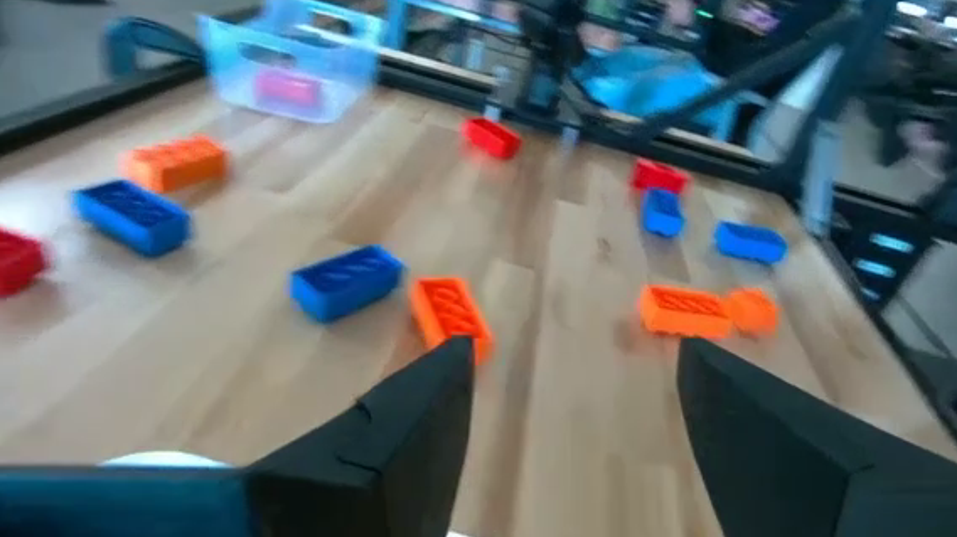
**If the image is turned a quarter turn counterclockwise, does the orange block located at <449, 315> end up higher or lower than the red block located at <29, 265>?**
higher

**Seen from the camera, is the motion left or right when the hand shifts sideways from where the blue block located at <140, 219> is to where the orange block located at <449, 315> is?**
right

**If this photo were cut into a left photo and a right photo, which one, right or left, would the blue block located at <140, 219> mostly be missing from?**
right

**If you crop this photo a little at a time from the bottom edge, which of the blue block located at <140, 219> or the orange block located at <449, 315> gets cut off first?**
the orange block

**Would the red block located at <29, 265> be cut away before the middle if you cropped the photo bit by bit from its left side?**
yes

